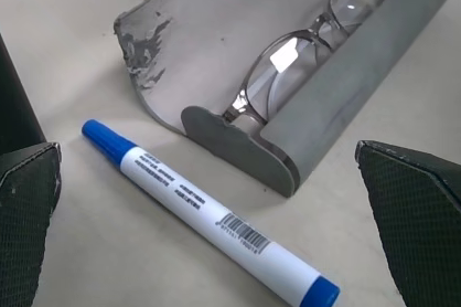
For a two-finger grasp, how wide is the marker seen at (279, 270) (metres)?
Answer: 0.013 m
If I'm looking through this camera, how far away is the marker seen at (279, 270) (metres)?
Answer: 0.142 m
